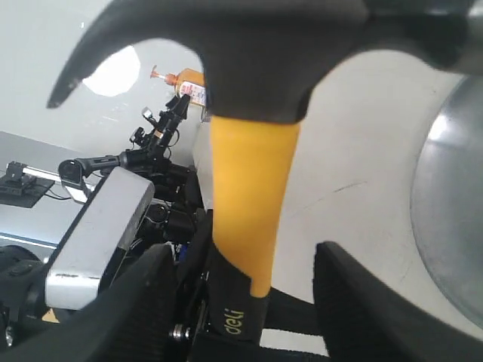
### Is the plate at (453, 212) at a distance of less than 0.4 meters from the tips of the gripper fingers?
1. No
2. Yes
2

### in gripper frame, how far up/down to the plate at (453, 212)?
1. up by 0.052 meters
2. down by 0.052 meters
2

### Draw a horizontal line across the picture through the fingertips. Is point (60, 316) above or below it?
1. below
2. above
1

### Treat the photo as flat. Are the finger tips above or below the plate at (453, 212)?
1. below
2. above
1

